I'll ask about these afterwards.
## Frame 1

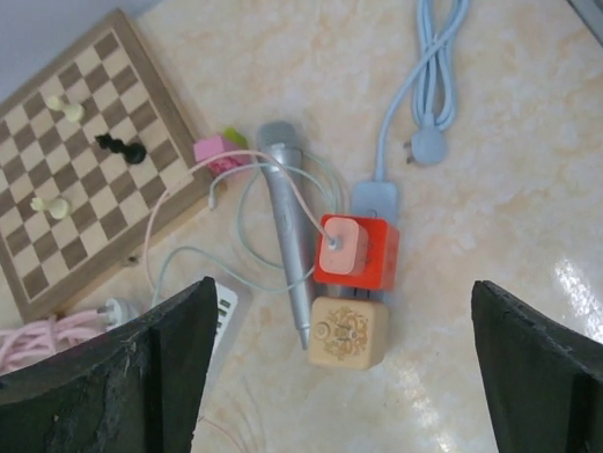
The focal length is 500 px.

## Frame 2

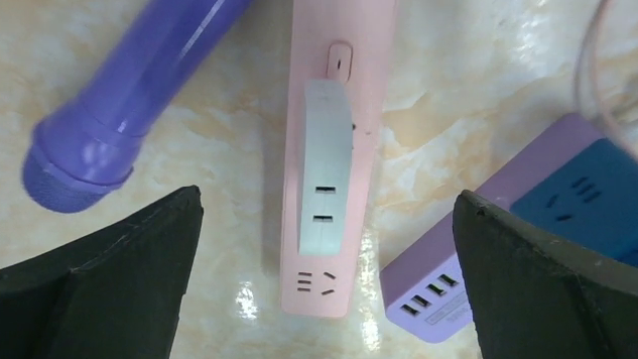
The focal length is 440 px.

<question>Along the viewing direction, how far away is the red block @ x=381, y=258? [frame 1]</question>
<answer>42 cm from the camera.</answer>
